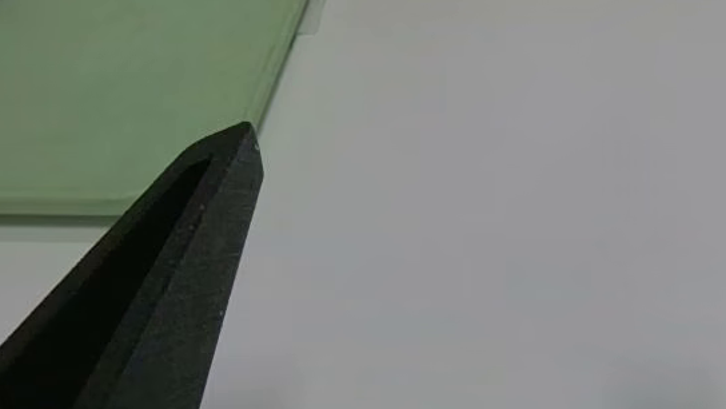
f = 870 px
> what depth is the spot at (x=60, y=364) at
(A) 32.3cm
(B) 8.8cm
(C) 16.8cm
B
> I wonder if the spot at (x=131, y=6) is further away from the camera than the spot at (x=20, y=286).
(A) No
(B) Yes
B
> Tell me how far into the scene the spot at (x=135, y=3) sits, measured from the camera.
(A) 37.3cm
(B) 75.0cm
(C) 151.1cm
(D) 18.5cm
A
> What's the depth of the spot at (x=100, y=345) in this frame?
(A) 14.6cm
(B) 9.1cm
B
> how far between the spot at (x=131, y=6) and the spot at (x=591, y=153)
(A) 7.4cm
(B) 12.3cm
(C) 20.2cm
C
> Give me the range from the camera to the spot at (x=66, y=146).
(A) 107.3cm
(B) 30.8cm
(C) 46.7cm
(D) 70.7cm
B
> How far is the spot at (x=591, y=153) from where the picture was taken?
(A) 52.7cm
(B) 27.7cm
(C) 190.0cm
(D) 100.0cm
B
